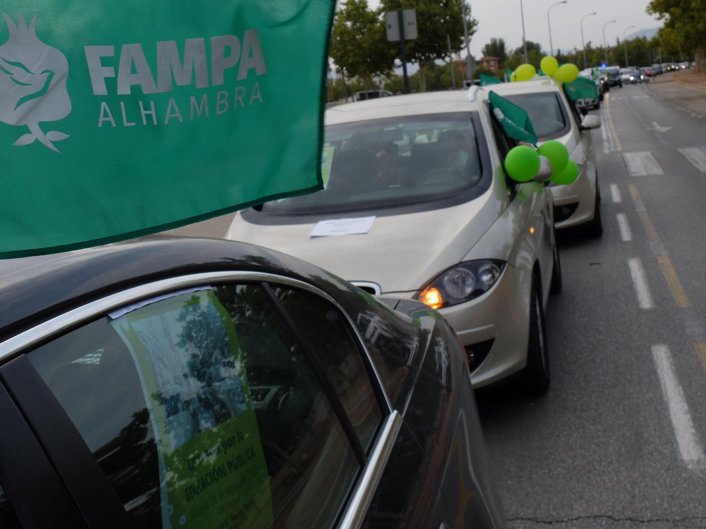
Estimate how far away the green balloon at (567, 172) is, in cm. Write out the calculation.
Edges: (576, 162), (556, 184)
Physical span ≈ 27.0 cm
Span in pixels = √((576 − 556)² + (184 − 162)²) = 30 px
Focal length ≈ 880 px
Distance from the camera = focal length × physical span / span in pixels = 880 × 27.0 / 30 = 792.0 cm
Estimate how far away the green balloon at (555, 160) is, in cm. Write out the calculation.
Edges: (544, 142), (562, 170)
Physical span ≈ 28.9 cm
Span in pixels = √((562 − 544)² + (170 − 142)²) = 33 px
Distance from the camera = focal length × physical span / span in pixels = 880 × 28.9 / 33 = 770.7 cm
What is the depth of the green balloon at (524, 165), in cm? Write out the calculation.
Edges: (522, 145), (522, 182)
Physical span ≈ 24.7 cm
Span in pixels = 182 − 145 = 37 px
Distance from the camera = focal length × physical span / span in pixels = 880 × 24.7 / 37 = 587.5 cm
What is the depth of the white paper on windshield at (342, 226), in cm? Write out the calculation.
Edges: (312, 229), (372, 224)
Physical span ≈ 35.3 cm
Span in pixels = √((372 − 312)² + (229 − 224)²) = 60 px
Distance from the camera = focal length × physical span / span in pixels = 880 × 35.3 / 60 = 517.7 cm
